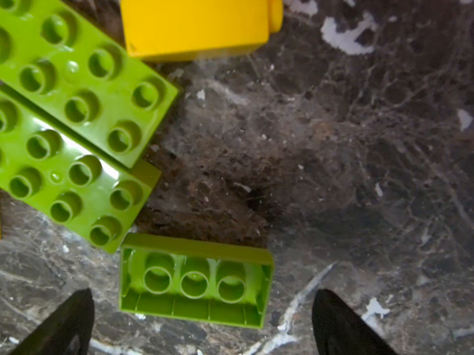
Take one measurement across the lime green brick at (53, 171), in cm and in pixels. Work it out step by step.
Real size ≈ 3.1 cm
Edges: (34, 207), (74, 133)
Size in pixels = √((74 − 34)² + (207 − 133)²) = 84 px
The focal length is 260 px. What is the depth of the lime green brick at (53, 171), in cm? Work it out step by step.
Depth = focal length × real size ÷ size in pixels = 260 × 3.1 ÷ 84 = 9.6 cm
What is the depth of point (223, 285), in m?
0.114
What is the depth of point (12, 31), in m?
0.082
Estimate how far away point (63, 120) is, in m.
0.087
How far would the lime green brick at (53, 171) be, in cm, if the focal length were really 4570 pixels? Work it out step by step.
Depth = focal length × real size ÷ size in pixels = 4570 × 3.1 ÷ 84 = 168.7 cm
